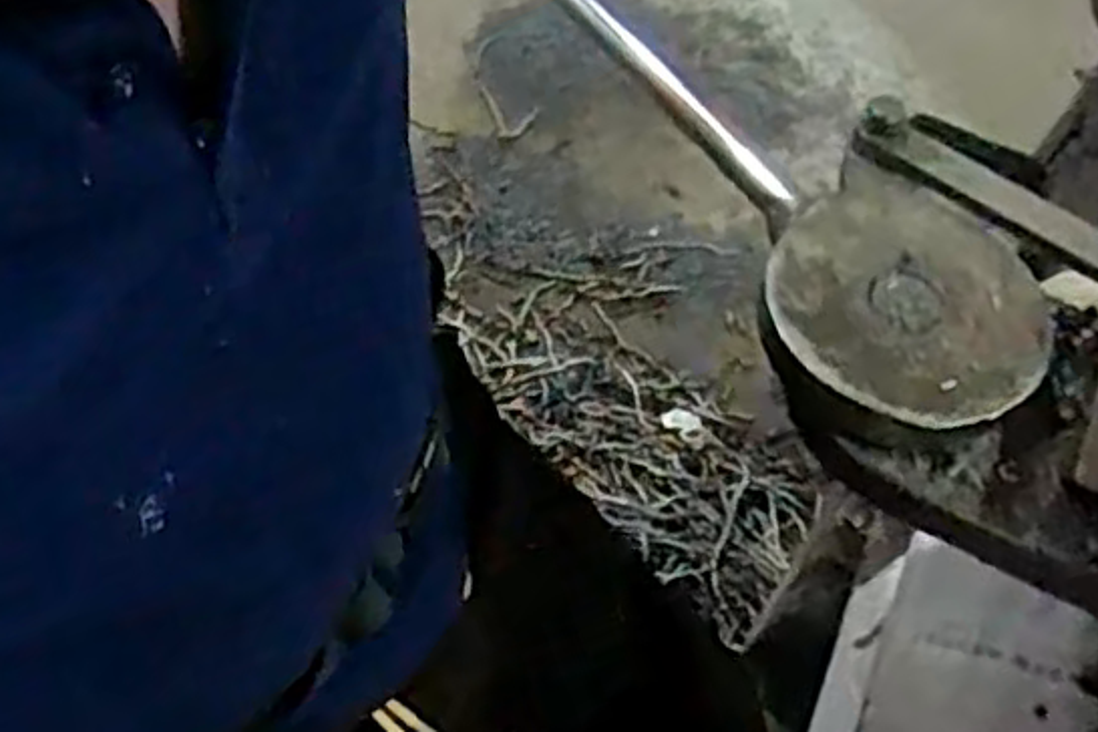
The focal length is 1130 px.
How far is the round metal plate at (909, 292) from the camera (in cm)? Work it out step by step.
Edges: (784, 232), (1040, 384)
Physical span ~ 11.0 cm
Span in pixels = sqrt((1040 - 784)**2 + (384 - 232)**2) = 298 px
Depth = focal length * physical span / span in pixels = 1130 * 11.0 / 298 = 41.7 cm
